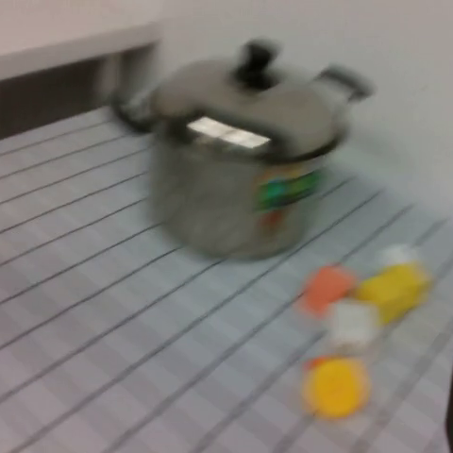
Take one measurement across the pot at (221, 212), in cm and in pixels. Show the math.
Physical size ≈ 21.9 cm
Edges: (227, 60), (297, 242)
Size in pixels = √((297 − 227)² + (242 − 60)²) = 195 px
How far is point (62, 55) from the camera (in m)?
0.840
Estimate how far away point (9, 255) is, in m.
0.543
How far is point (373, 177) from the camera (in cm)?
83.6
